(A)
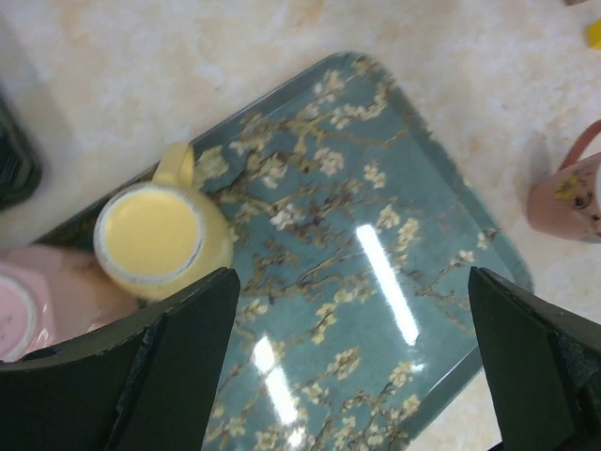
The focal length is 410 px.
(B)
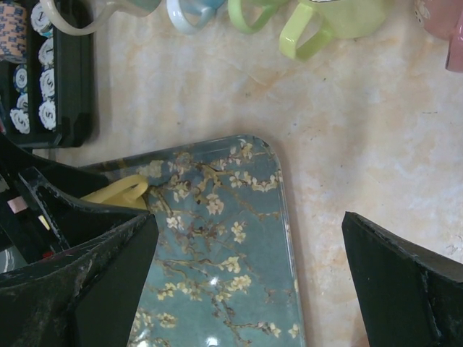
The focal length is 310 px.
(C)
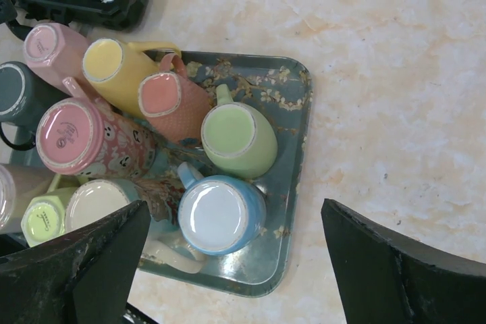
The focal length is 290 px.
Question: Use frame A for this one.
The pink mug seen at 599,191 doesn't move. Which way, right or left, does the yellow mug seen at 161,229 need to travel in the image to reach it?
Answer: Right.

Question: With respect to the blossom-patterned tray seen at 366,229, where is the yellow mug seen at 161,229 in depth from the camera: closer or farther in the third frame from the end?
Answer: Closer.

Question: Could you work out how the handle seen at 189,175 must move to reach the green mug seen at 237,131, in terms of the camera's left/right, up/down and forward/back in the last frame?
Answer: 0.05m to the right, 0.04m up, 0.04m back.

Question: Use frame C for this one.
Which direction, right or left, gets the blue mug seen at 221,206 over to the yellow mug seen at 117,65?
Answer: Left.

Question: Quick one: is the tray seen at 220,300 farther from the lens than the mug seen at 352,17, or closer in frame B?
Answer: Farther.

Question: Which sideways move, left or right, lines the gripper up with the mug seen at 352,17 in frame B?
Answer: Right.

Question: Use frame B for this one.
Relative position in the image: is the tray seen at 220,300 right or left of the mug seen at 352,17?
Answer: Left.

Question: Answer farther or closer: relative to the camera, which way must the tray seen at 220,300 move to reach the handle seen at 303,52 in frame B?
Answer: Closer.

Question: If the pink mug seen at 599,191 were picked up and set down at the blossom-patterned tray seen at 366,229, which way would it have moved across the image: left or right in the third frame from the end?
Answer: Left.

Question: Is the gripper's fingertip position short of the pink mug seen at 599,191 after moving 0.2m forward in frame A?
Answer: No.

